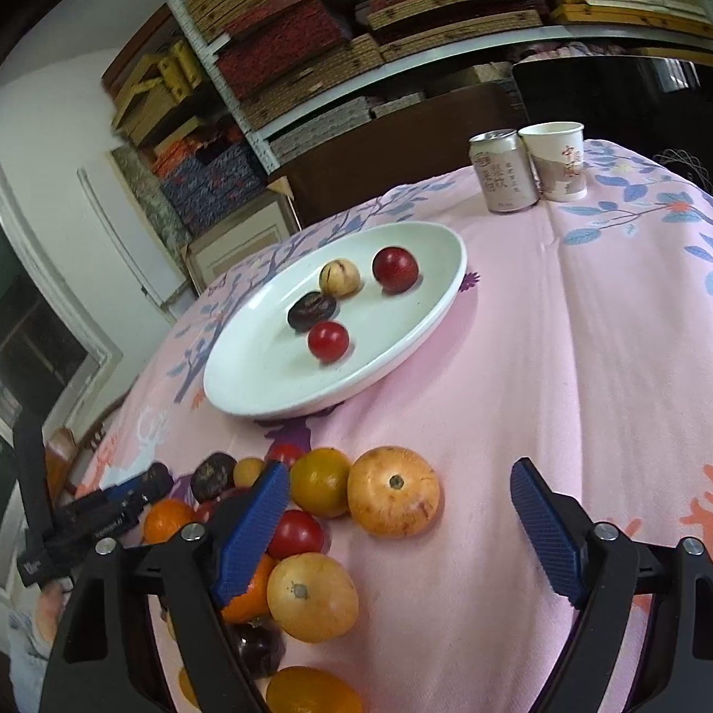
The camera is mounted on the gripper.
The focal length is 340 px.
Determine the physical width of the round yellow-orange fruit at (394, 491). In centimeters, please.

Somewhere near 4.2 cm.

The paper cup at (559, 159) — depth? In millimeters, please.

Its depth is about 267 mm.

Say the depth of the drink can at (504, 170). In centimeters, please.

The depth is 29.6 cm.

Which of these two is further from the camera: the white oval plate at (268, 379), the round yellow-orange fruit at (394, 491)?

the white oval plate

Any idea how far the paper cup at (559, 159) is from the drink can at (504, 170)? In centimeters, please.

It's about 6.1 cm.

